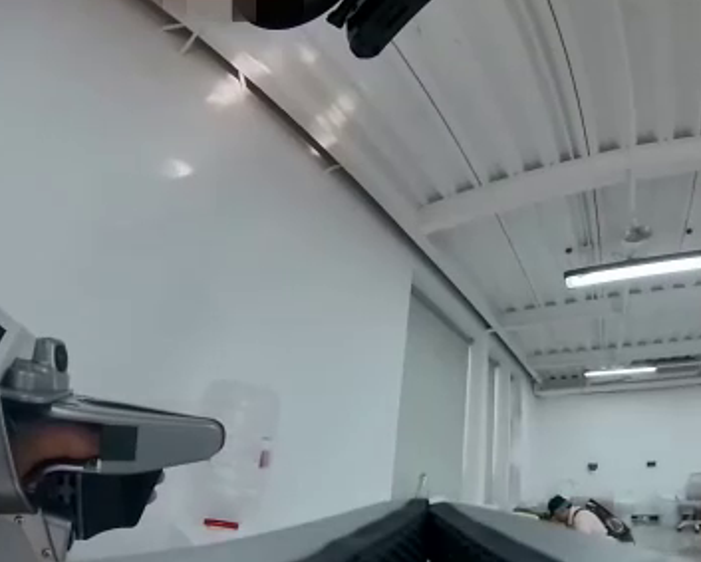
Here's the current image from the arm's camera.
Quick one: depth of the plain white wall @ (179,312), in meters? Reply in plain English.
It's about 1.12 meters away.
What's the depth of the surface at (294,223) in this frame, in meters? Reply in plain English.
It's roughly 1.65 meters from the lens.
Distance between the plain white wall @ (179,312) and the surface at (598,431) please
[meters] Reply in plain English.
Around 5.44 meters.
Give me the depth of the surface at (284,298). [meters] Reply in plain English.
The surface at (284,298) sits about 1.48 meters away.
